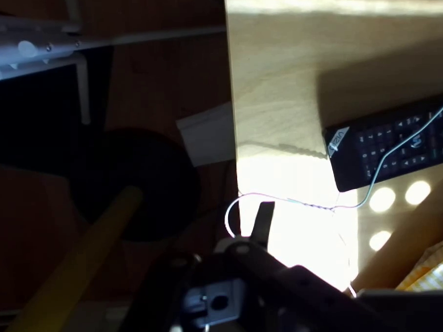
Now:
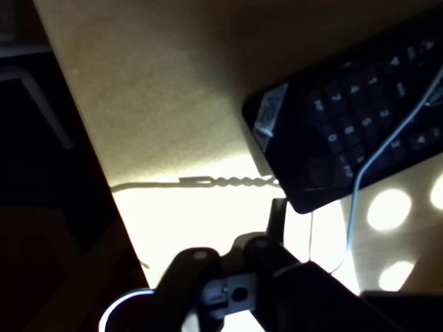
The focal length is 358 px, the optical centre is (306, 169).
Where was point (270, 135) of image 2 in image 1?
[336, 149]
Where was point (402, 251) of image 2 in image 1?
[385, 225]
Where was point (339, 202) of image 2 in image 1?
[356, 190]
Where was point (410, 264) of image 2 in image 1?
[389, 233]
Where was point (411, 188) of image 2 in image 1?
[396, 188]
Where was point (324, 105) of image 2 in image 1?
[363, 139]
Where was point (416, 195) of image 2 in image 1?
[398, 193]
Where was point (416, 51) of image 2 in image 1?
[411, 121]
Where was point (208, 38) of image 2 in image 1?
[307, 95]
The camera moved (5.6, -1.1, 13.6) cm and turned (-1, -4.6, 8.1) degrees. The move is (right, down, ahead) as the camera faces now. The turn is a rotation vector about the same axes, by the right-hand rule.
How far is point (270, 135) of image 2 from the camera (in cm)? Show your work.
Match in image 1: (336, 149)
Lens distortion: small
Corrected for the turn = (336, 149) rotated by (1, 4.6, -8.1) degrees = (362, 136)
Parallax in x = 362 - 270 = 92 px
Pixels from centre = 362 - 306 = 56 px
Depth = (focal length * move right - pixels from centre * move ahead) / parallax = (358 * 5.6 - 56 * 13.6) / 92 = (2004.8 - 761.6) / 92 = 1243.2 / 92 = 13.5 cm
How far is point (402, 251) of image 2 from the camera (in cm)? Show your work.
Match in image 1: (385, 225)
Lens distortion: small
Corrected for the turn = (385, 225) rotated by (1, 4.6, -8.1) degrees = (422, 206)
Parallax in y = 206 - 251 = -45 px
Pixels from centre = 206 - 169 = 37 px
Depth = (focal length * move down - pixels from centre * move ahead) / parallax = (358 * (-1.1) - 37 * 13.6) / (-45) = (-393.8 - 503.2) / (-45) = -897 / (-45) = 19.9 cm
